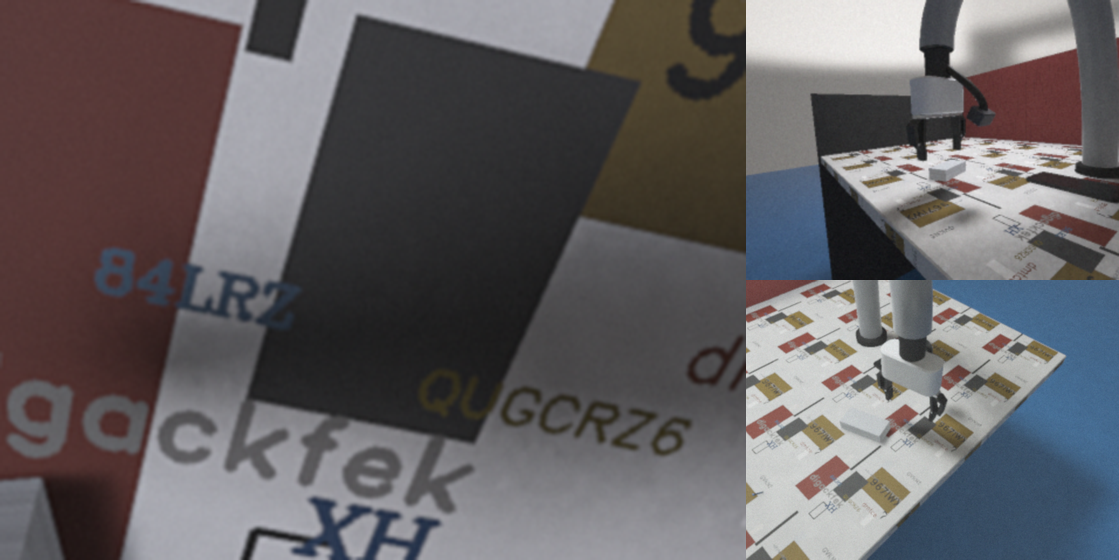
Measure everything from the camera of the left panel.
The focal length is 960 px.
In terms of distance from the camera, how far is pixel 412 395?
154 millimetres

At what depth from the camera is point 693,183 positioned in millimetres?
145

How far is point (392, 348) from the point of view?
5.92 inches

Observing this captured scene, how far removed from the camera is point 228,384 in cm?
14.9

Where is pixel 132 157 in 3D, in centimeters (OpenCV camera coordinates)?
(-3.3, -1.7, 13.2)

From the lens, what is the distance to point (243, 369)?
148 mm

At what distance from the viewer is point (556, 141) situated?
0.140 metres

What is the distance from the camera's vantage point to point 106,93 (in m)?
0.128

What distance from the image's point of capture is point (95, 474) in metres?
0.154

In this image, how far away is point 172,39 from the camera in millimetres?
126
